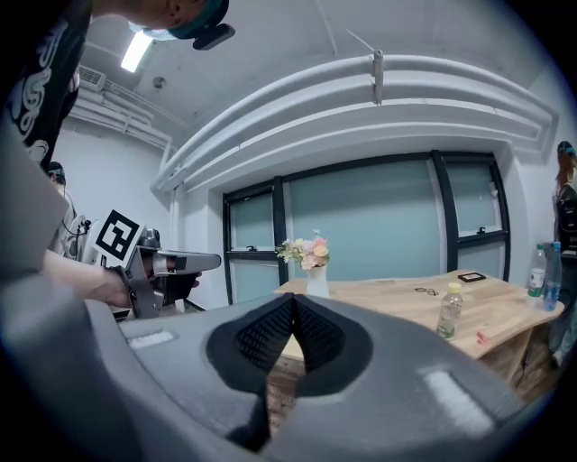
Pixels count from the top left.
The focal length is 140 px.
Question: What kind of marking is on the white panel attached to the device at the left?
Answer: It has a black and white square marker pattern, like a fiducial tag.

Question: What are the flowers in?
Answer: A white vase

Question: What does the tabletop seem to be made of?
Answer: Light-coloured wood

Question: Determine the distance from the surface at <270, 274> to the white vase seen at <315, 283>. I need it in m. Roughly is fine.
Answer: Straight line: 1.3 m.

